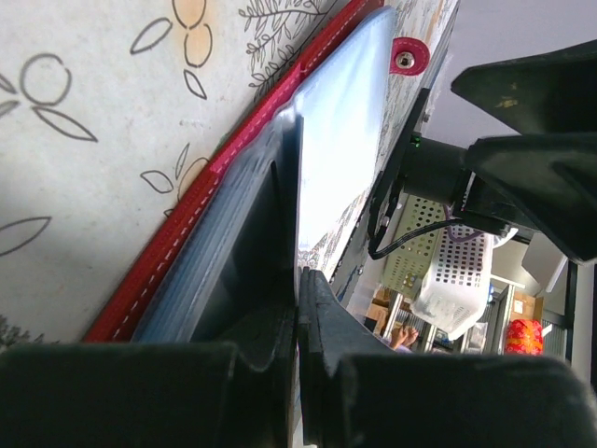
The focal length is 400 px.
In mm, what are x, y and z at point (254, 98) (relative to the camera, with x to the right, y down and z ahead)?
(-11, -32, 104)

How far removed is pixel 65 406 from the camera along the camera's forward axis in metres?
0.03

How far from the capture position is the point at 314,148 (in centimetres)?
13.4

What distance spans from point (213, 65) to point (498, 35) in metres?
0.68

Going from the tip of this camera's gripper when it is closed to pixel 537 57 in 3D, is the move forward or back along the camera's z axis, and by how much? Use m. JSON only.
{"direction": "forward", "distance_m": 0.038}

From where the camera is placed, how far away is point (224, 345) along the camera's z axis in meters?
0.03

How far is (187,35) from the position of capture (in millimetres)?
74

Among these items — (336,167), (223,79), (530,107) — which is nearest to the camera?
(223,79)

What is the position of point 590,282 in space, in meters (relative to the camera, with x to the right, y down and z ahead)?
(3.258, 0.651, 4.368)

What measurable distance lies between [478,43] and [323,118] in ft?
2.09

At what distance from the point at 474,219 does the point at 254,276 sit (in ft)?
1.11

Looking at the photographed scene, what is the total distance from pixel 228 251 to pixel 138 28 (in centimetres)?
4.9

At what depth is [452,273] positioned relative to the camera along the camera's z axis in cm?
76.2

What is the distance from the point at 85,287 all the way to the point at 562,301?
5.31m

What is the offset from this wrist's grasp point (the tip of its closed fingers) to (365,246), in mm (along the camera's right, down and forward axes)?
(70, 4, 274)

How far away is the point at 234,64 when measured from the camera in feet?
0.30

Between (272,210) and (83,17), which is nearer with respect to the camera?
(83,17)

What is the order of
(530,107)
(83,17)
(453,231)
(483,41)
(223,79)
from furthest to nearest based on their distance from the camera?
1. (453,231)
2. (483,41)
3. (530,107)
4. (223,79)
5. (83,17)

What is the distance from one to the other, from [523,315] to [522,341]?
1.675 ft

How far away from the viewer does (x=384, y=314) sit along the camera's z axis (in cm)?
409.7

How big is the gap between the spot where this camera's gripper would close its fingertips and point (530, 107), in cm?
15.2

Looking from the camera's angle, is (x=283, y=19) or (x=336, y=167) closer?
(x=283, y=19)

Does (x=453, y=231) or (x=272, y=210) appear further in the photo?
(x=453, y=231)

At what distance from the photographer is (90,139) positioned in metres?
0.06

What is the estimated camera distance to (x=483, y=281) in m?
0.73

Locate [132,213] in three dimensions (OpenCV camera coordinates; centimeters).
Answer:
(-3.1, -0.2, 7.5)

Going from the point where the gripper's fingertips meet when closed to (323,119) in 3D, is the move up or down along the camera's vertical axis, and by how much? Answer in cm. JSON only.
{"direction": "up", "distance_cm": 5.4}
